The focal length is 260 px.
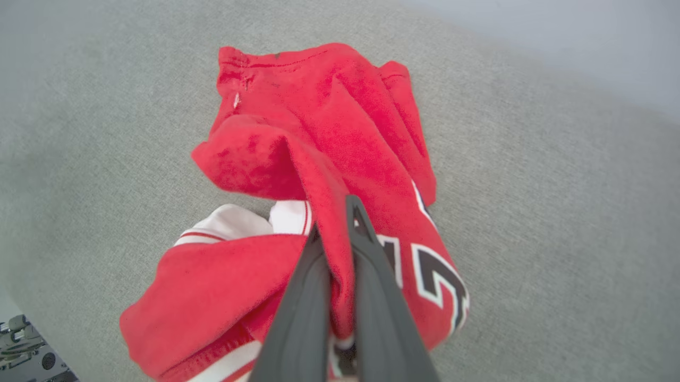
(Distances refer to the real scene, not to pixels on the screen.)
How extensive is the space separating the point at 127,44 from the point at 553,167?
18.13 inches

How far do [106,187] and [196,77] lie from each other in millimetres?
135

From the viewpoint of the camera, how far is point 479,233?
0.651 ft

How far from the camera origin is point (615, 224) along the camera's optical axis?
20.1 centimetres

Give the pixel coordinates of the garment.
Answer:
(319, 143)

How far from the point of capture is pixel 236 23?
11.60 inches

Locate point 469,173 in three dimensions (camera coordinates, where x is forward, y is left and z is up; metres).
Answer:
(0.217, -0.111, 0.012)

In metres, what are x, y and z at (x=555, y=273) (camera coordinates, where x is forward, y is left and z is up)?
(0.187, -0.163, -0.065)

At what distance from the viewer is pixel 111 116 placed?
0.254 meters

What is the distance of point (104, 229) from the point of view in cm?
21.9

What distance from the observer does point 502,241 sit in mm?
196

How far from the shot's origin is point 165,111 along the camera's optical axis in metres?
0.251

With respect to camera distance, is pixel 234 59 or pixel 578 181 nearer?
pixel 578 181

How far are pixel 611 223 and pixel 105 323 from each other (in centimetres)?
41.6

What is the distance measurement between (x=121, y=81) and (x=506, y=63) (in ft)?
1.352

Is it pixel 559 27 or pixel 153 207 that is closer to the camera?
pixel 153 207

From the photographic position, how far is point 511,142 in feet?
0.751

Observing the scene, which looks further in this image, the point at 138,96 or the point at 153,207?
the point at 138,96
